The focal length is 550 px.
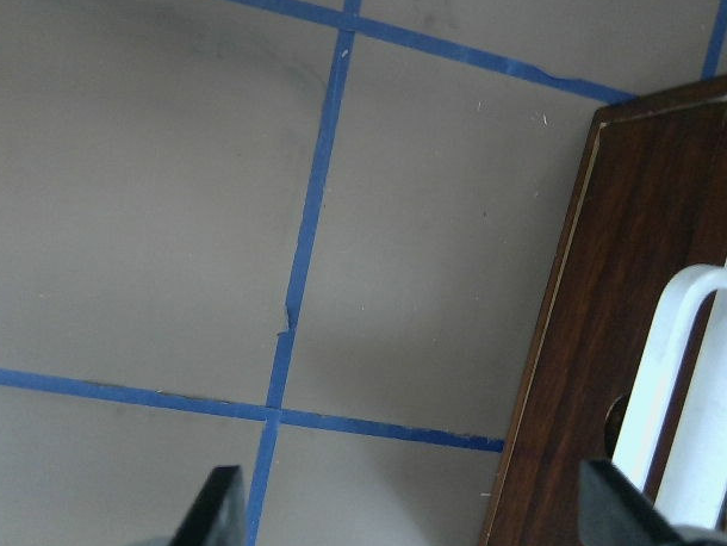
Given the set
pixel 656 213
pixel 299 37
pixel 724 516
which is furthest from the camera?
pixel 299 37

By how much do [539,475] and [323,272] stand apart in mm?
179

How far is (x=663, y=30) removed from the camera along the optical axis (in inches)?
13.85

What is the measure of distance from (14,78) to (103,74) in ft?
0.153

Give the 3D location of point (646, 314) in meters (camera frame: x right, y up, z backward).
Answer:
(0.138, -0.020, -0.267)

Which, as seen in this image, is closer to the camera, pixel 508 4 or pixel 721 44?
pixel 508 4

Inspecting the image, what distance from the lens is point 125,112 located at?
0.315 m

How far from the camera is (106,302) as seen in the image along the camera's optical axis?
1.079 ft

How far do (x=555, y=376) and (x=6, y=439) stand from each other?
33.3cm

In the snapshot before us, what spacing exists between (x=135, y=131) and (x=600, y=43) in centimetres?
29.1

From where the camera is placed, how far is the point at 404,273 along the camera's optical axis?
13.86 inches

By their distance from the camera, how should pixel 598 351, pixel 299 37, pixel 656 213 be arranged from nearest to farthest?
pixel 656 213, pixel 598 351, pixel 299 37

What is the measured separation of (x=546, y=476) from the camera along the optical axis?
0.323 metres

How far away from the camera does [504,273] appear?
14.24 inches

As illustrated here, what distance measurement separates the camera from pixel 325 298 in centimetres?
34.7

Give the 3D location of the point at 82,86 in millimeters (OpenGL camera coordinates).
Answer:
(-157, 105, -309)

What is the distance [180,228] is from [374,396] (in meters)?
0.162

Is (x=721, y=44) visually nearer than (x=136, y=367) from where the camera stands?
No

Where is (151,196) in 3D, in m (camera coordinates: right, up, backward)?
(-0.124, 0.045, -0.323)

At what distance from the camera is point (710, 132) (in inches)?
9.74

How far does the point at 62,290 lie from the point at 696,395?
0.329m

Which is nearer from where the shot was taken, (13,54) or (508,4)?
(13,54)

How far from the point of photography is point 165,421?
344 mm
